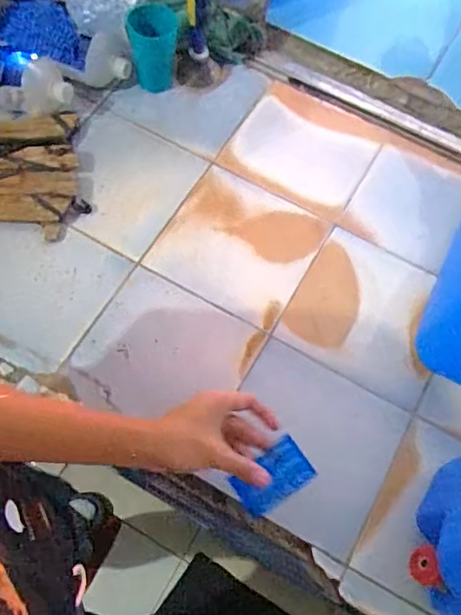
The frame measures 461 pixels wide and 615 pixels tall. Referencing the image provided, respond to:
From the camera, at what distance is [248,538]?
610 millimetres

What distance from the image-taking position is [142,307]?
72.4 cm

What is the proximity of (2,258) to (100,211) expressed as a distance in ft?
0.499

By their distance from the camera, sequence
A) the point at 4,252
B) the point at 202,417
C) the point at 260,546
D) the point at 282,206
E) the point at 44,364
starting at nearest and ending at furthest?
the point at 202,417, the point at 260,546, the point at 44,364, the point at 4,252, the point at 282,206

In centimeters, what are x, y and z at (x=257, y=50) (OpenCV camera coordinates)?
(4.5, -44.1, 98.1)

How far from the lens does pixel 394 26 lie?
48.20 inches

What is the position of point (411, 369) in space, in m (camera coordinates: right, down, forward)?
(0.230, 0.080, 0.700)

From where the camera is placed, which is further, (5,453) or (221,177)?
(221,177)

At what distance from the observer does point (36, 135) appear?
82.5 centimetres

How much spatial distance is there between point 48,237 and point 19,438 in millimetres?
372

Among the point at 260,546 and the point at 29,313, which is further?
the point at 29,313

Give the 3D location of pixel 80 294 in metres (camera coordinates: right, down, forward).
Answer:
(-0.202, -0.016, 0.727)

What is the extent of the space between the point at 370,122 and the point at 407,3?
42.2 centimetres

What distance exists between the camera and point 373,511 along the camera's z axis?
648 mm

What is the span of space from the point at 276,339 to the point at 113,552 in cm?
106.1

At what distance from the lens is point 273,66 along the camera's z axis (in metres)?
0.979

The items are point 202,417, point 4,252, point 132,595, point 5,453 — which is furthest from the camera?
point 132,595

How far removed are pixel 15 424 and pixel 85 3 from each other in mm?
706

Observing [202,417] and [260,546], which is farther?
[260,546]

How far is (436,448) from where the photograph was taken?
65.9 centimetres

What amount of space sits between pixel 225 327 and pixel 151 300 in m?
0.107

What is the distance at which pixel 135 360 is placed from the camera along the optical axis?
68.8 centimetres

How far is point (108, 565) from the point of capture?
1.453 m
